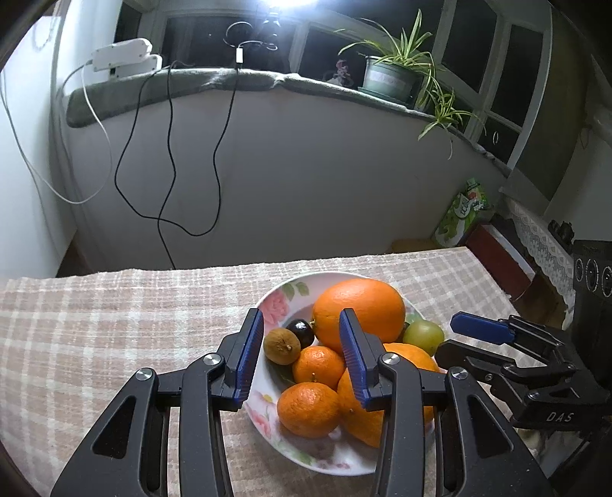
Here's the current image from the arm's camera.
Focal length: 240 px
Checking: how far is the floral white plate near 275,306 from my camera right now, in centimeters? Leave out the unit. 18.9
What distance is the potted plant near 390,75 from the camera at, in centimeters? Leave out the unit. 42.5
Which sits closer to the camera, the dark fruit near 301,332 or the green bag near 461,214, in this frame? dark fruit
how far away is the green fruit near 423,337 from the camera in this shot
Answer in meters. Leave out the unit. 0.153
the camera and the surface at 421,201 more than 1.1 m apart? nope
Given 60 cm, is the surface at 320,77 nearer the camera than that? nope
